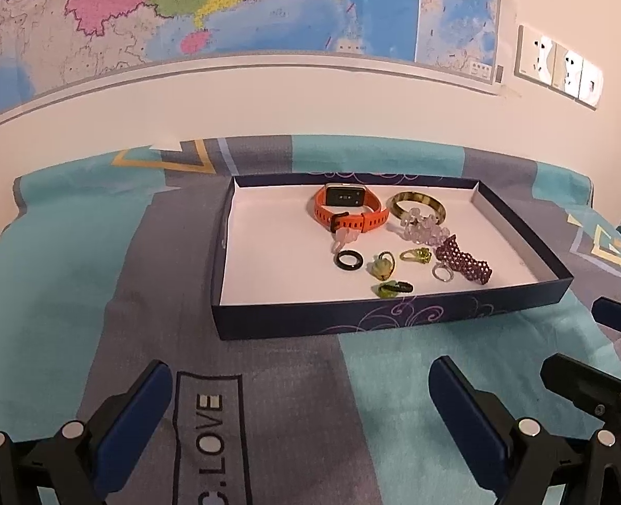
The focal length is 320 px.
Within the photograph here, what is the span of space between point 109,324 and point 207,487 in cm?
13.8

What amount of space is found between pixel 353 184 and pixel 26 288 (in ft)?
1.141

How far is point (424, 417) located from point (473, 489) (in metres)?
0.054

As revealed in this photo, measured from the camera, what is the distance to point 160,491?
0.112 m

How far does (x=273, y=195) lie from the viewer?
336mm

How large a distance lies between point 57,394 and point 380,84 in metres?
0.466

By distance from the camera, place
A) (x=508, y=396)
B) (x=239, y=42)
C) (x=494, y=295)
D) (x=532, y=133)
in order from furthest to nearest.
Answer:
(x=532, y=133) > (x=239, y=42) > (x=494, y=295) > (x=508, y=396)

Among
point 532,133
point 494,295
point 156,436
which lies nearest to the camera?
point 156,436

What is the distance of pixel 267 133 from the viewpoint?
396 mm

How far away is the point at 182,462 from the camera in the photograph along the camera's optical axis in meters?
0.128

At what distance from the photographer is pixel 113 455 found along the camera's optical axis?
0.057 meters

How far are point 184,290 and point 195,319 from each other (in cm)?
3.1

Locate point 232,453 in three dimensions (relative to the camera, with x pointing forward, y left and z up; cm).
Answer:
(13.6, 4.0, -10.2)

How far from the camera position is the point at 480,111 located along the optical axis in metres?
0.403

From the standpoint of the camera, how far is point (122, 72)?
1.017 feet

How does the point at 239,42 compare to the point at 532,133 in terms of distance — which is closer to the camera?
the point at 239,42

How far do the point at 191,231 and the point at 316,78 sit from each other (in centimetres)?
24.5

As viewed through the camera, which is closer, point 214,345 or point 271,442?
point 271,442

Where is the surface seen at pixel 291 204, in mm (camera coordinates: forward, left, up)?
(335, 20, 51)

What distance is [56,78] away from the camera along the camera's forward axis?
0.284 m

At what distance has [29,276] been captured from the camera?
223 mm

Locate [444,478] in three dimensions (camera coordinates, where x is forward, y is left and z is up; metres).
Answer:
(0.127, -0.072, -0.117)

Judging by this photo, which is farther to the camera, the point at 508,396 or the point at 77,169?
the point at 77,169
